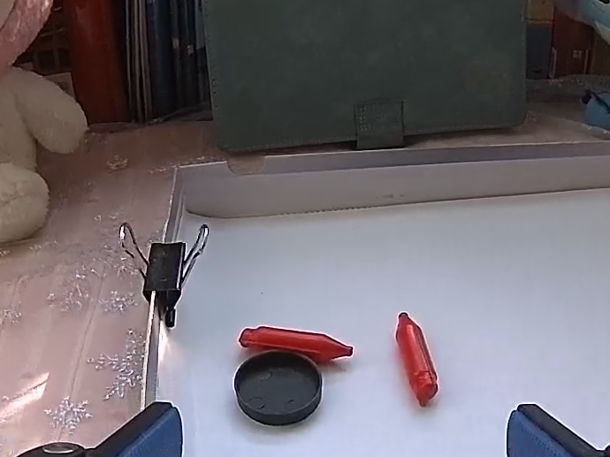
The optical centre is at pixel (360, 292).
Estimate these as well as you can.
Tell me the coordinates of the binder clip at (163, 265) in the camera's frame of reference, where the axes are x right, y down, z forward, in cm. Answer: [-7.6, 0.5, 26.5]
